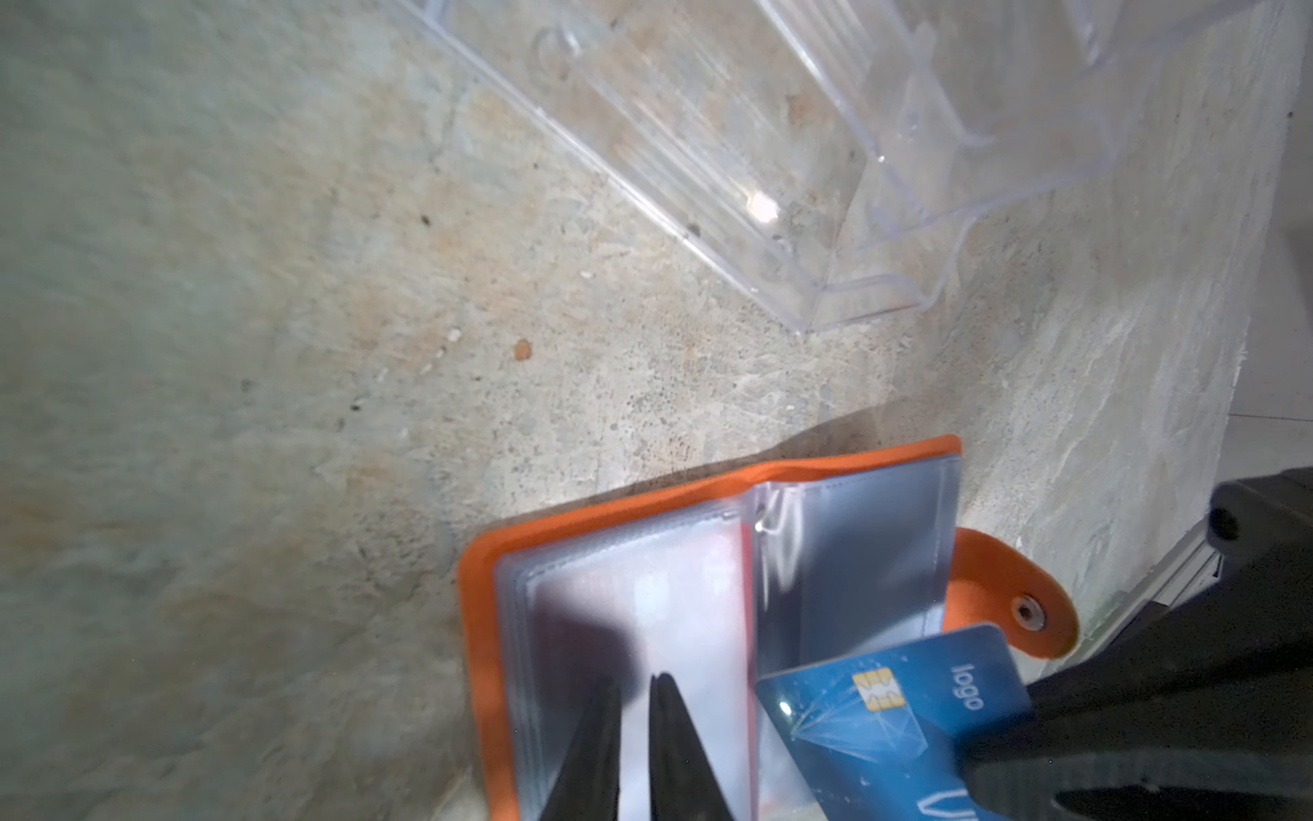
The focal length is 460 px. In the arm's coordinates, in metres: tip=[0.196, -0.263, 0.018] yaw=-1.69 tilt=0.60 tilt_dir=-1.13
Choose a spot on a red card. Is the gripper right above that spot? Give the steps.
Red card: at (704, 590)
Where the gripper would land: (601, 667)
Error right in the image ≈ 0.028 m
Error up in the image ≈ 0.011 m
Image right, in the arm's axes = (cos(yaw), sin(yaw)) = (cos(-1.69), sin(-1.69)) = (-0.119, -0.993)
Image up, in the arm's axes = (-sin(yaw), cos(yaw)) = (0.993, -0.119)
Move = error right × image right + error up × image up = 0.028 × (-0.119, -0.993) + 0.011 × (0.993, -0.119) = (0.008, -0.029) m
Target = tip + move = (0.196, -0.263) + (0.008, -0.029) = (0.204, -0.292) m
Distance to move = √(0.008² + (-0.029)²) = 0.030 m
Lined up (within 0.02 m)? 0.030 ≥ 0.02, so no
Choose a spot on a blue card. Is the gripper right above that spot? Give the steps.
Blue card: at (894, 704)
Where the gripper would land: (601, 667)
Error right in the image ≈ 0.066 m
Error up in the image ≈ -0.015 m
Image right, in the arm's axes = (cos(yaw), sin(yaw)) = (cos(-1.69), sin(-1.69)) = (-0.119, -0.993)
Image up, in the arm's axes = (-sin(yaw), cos(yaw)) = (0.993, -0.119)
Move = error right × image right + error up × image up = 0.066 × (-0.119, -0.993) + (-0.015) × (0.993, -0.119) = (-0.023, -0.064) m
Target = tip + move = (0.196, -0.263) + (-0.023, -0.064) = (0.173, -0.327) m
Distance to move = √((-0.023)² + (-0.064)²) = 0.068 m
Lined up (within 0.02 m)? 0.068 ≥ 0.02, so no
